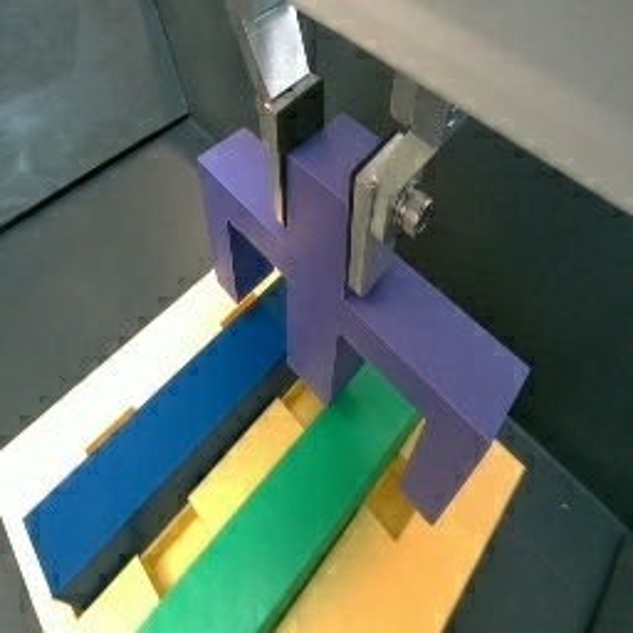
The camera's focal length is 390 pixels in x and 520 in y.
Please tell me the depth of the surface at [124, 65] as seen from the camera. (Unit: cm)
45.5 centimetres
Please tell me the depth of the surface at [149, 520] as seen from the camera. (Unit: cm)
20.6 centimetres
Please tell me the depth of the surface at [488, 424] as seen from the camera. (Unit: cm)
12.7 centimetres
